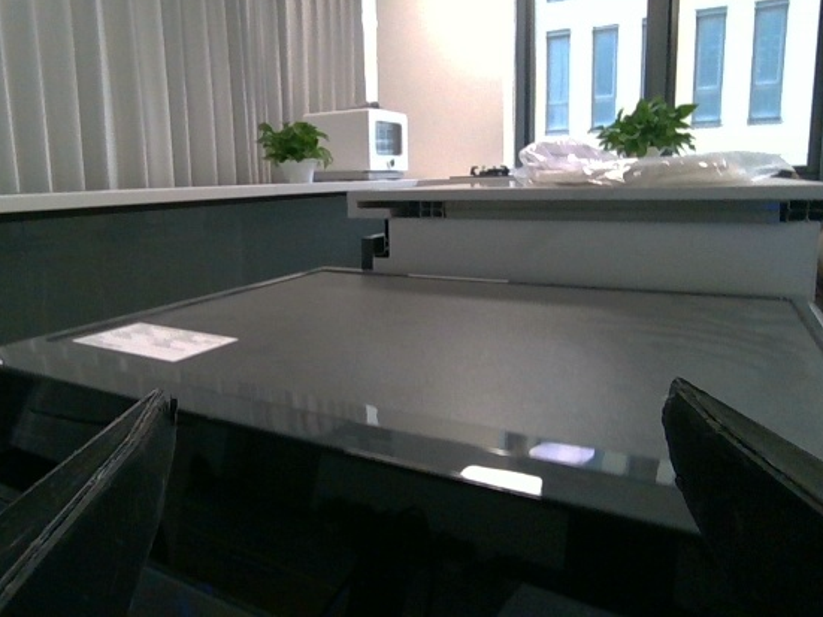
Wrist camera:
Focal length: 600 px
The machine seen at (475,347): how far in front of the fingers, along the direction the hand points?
30.7 centimetres
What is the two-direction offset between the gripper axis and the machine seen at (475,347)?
8.7 centimetres to the right, 22.8 centimetres down
